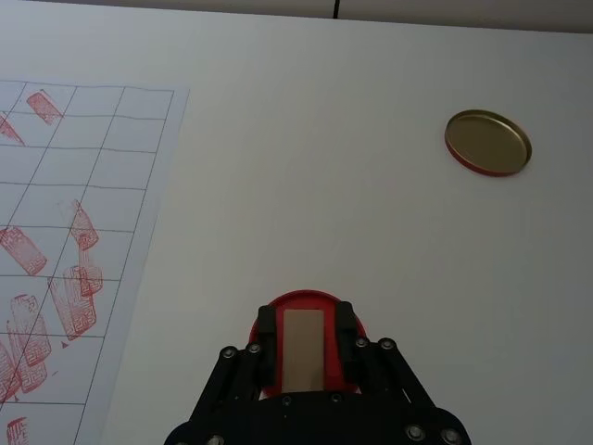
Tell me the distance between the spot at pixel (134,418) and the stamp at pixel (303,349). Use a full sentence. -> Measured point to point, the spot at pixel (134,418) and the stamp at pixel (303,349) are 0.098 meters apart.
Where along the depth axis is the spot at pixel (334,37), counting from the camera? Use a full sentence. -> The spot at pixel (334,37) is at a depth of 0.343 meters.
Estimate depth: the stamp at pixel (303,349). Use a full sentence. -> The stamp at pixel (303,349) sits 0.151 meters from the camera.
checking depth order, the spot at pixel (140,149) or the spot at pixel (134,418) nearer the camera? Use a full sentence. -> Comparing how far the spot at pixel (140,149) and the spot at pixel (134,418) are from the camera, the nearer is the spot at pixel (134,418).
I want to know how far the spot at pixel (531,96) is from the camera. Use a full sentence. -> The camera is separated from the spot at pixel (531,96) by 0.320 meters.
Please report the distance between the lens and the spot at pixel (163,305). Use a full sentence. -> From the lens, the spot at pixel (163,305) is about 0.208 meters away.
